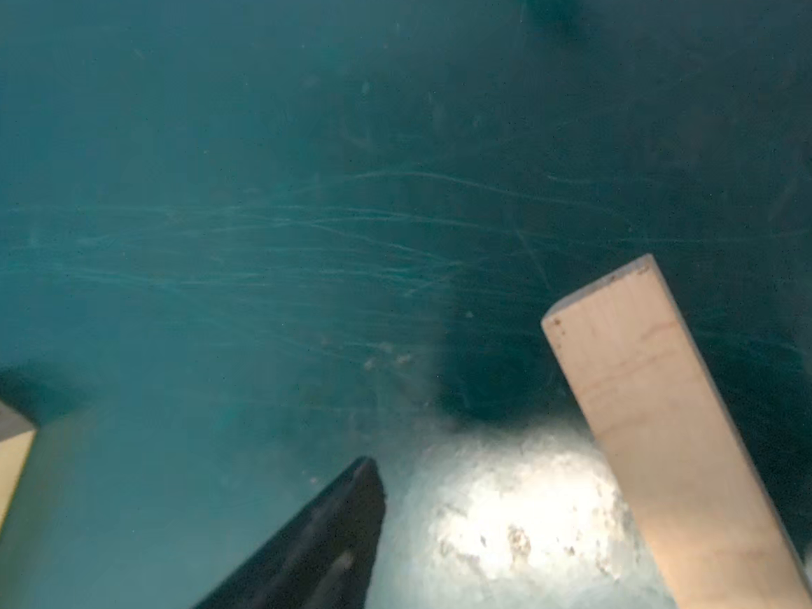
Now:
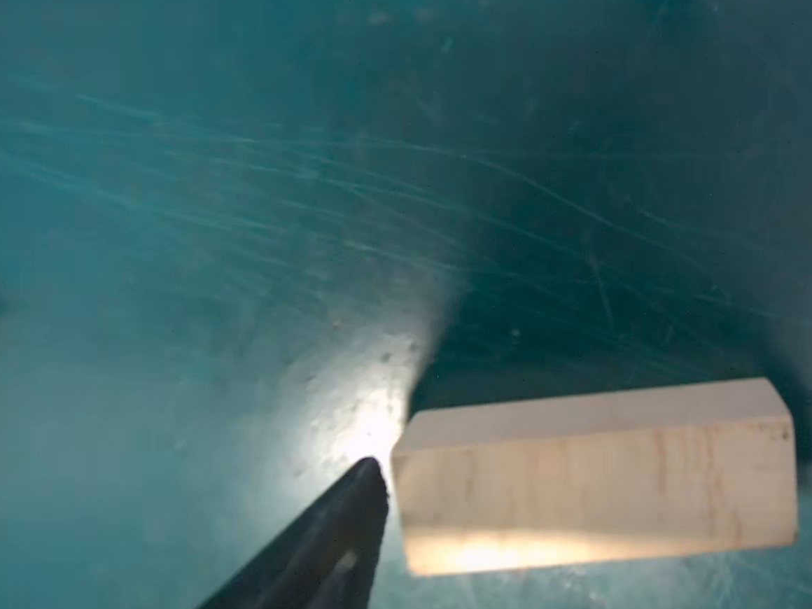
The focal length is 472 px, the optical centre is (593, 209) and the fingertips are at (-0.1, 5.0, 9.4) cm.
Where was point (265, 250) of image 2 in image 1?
[261, 294]
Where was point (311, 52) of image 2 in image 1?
[269, 123]
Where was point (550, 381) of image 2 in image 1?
[509, 353]
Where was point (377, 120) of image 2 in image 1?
[325, 162]
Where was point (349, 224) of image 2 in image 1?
[320, 254]
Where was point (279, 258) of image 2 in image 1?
[272, 298]
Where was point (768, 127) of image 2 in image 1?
[638, 74]
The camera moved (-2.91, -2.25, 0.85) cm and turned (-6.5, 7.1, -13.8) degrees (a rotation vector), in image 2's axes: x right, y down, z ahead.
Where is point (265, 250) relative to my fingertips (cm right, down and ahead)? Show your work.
In image 1: (261, 294)
Lens distortion: small
With the camera's turn undone = (261, 294) rotated by (6.5, -7.1, 13.8) degrees = (161, 149)
Disparity in x = 161 - 265 = -104 px
Pixels from centre = 161 - 593 = -432 px
Depth = (focal length · move right - pixels from centre · move ahead) / disparity = (472 · (-2.91) - (-432) · 0.85) / (-104) = (-1373.52 - (-367.2)) / (-104) = -1006.32 / (-104) = 9.7 cm
Right of the camera = (x - centre x) · depth / focal length = (265 - 593) · 9.7 / 472 = -6.7 cm
Down from the camera = (y - centre y) · depth / focal length = (250 - 209) · 9.7 / 472 = 0.8 cm
From the fingertips = (right, down, depth) - fingertips = (-6.7, 0.8, 9.7) - (-0.1, 5.0, 9.4) = (-6.6, -4.2, 0.3) cm
Between the fingers? no
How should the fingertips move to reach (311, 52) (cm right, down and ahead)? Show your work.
In image 1: (269, 123)
Lens distortion: small
With the camera's turn undone = (269, 123) rotated by (6.5, -7.1, 13.8) degrees = (202, -39)
Disparity in x = 202 - 311 = -109 px
Pixels from centre = 202 - 593 = -391 px
Depth = (focal length · move right - pixels from centre · move ahead) / disparity = (472 · (-2.91) - (-391) · 0.85) / (-109) = (-1373.52 - (-332.35)) / (-109) = -1041.17 / (-109) = 9.6 cm
Right of the camera ≈ -5.7 cm
Down from the camera ≈ -3.0 cm
From the fingertips = (right, down, depth) - fingertips = (-5.7, -3.0, 9.6) - (-0.1, 5.0, 9.4) = (-5.6, -8.0, 0.2) cm
Between the fingers? no
